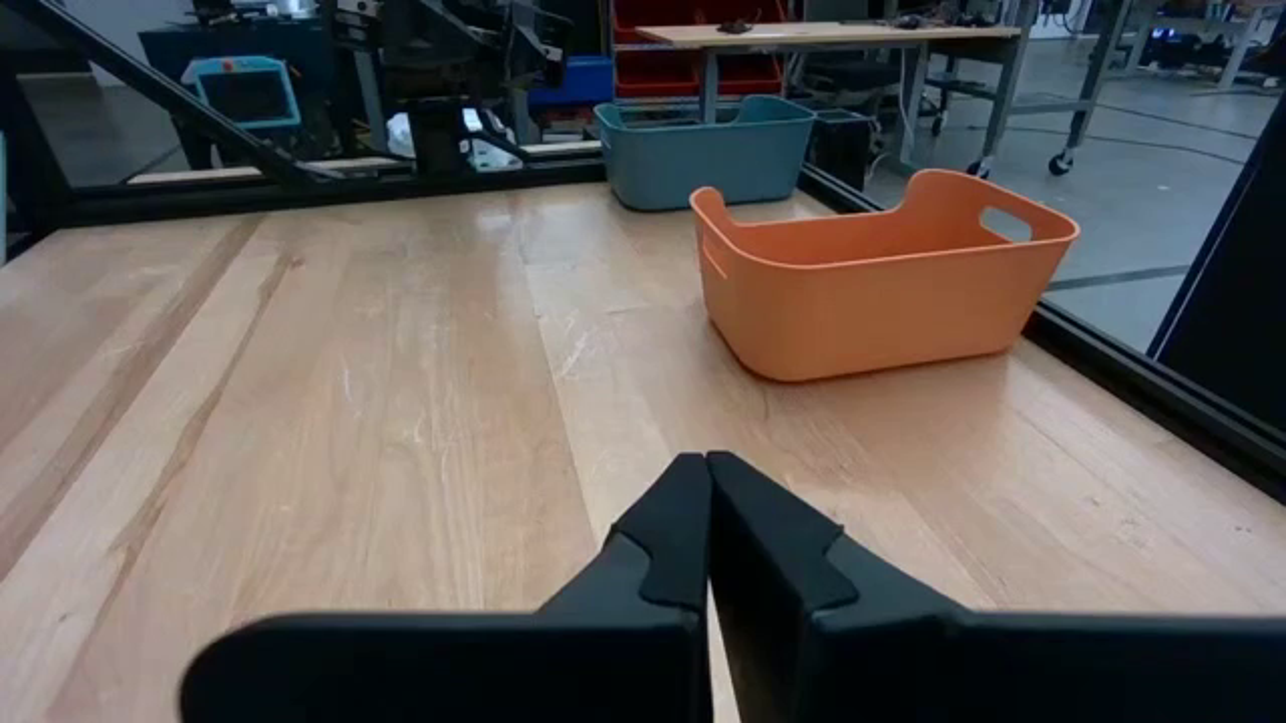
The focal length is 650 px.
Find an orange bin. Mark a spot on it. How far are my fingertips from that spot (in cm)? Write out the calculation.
Where the fingertips would meet: at (710, 474), depth ≈ 10.9 cm
Orange bin: at (859, 292), depth ≈ 32.9 cm
Forward = object depth − fingertip depth = 32.9 − 10.9 = 22.0 cm
Right of the fingertips ≈ 9.7 cm
Down from the fingertips ≈ -5.5 cm
Straight-line distance = √(forward² + right² + down²) = √(22.0² + 9.7² + (-5.5)²) = 24.7 cm
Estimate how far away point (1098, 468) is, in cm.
30.7
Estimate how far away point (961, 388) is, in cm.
36.6
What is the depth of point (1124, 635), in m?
0.034
